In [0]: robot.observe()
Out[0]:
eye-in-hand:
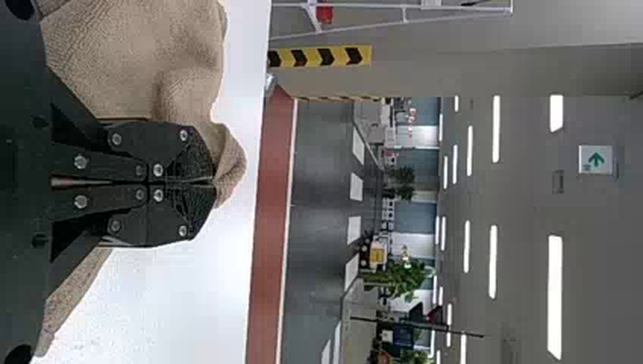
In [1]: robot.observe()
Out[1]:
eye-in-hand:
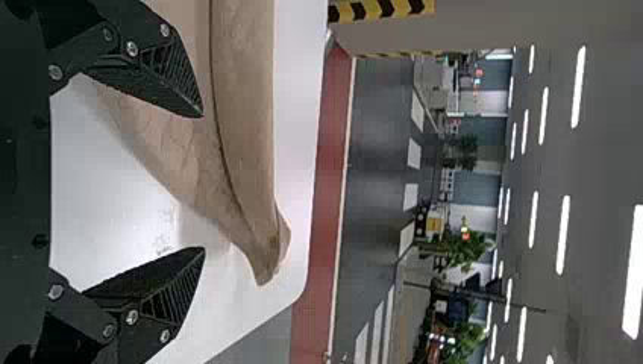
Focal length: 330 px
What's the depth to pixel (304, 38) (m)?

approximately 0.54 m

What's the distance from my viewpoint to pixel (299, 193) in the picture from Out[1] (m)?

approximately 0.57 m

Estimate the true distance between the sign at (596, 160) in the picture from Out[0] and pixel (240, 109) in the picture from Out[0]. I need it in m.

approximately 3.09 m

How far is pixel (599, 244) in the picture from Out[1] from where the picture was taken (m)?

approximately 4.09 m

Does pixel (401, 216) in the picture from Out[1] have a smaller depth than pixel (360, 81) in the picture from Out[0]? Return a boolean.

false

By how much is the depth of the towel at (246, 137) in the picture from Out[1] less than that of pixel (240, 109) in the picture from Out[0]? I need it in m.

0.16 m

